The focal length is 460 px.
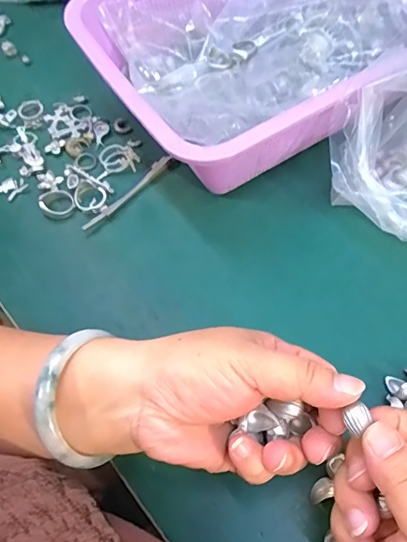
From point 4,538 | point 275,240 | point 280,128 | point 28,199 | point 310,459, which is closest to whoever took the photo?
point 4,538

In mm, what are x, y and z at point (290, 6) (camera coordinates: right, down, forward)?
(81, -237, 431)

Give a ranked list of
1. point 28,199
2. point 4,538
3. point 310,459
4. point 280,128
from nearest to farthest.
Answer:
point 4,538, point 310,459, point 280,128, point 28,199

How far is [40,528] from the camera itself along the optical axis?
0.185 m

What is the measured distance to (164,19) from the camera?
1.490 feet

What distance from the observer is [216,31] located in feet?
1.479

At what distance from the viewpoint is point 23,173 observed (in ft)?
1.420

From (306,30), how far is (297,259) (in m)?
0.210

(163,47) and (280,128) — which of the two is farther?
(163,47)

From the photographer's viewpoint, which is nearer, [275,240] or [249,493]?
[249,493]

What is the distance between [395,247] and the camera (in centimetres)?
35.6

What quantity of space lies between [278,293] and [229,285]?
0.039 metres

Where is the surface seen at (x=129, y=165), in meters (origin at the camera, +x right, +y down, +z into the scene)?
(-0.061, -0.090, 0.423)

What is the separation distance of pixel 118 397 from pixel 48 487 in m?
0.050

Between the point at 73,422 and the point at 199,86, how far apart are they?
0.301 meters

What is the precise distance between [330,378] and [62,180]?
0.312m

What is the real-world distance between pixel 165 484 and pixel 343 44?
0.383 meters

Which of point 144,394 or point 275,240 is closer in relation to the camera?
point 144,394

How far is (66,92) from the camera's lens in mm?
483

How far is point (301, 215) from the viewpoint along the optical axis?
15.13 inches

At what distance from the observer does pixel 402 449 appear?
0.607 ft

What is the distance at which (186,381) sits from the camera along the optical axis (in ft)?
0.670

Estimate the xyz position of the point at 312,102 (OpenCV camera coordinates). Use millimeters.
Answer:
(78, -117, 328)
